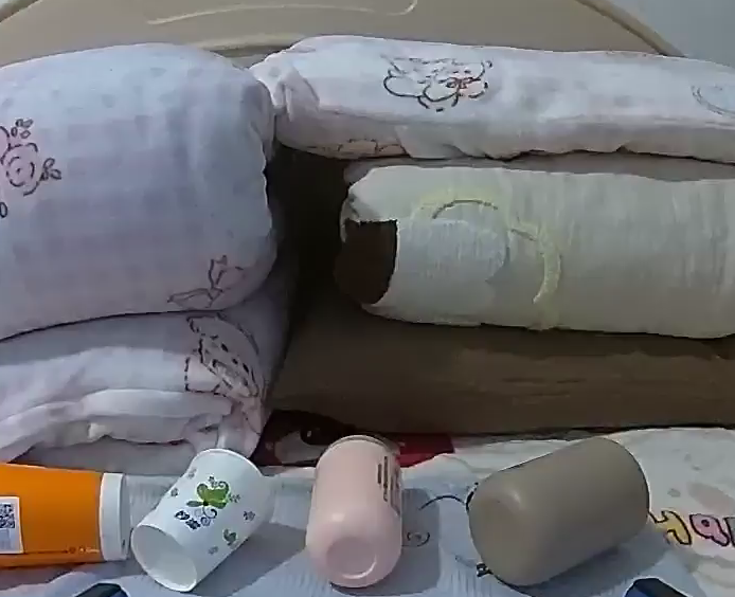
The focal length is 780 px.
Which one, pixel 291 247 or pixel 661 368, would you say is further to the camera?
pixel 291 247

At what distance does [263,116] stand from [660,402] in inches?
17.56

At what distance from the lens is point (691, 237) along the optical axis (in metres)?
0.684

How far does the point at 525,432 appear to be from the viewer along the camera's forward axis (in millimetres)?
735

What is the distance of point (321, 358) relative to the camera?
0.717 meters

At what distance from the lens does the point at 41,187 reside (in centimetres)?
55.7

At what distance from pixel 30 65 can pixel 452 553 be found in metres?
0.562

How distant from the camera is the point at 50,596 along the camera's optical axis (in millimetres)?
448

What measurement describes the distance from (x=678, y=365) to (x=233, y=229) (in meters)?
0.430

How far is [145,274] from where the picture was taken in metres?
0.599

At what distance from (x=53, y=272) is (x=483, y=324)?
0.378 meters

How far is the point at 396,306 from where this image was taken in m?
0.706

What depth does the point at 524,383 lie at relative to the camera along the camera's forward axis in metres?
0.711

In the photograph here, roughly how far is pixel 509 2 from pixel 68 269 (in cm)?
74.4

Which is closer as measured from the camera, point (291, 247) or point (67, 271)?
point (67, 271)

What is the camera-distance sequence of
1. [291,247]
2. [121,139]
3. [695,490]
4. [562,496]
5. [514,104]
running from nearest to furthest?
[562,496]
[121,139]
[695,490]
[514,104]
[291,247]

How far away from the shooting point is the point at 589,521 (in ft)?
1.529

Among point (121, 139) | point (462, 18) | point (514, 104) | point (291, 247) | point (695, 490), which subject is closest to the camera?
point (121, 139)

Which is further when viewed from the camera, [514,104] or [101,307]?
[514,104]

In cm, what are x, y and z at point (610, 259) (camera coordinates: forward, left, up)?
(68.4, -21.5, 3.8)

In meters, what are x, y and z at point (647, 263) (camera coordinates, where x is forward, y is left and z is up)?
(0.685, -0.252, 0.037)

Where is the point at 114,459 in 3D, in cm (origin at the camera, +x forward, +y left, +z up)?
(61.2, 20.6, -12.7)

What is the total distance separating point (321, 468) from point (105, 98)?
0.330 m
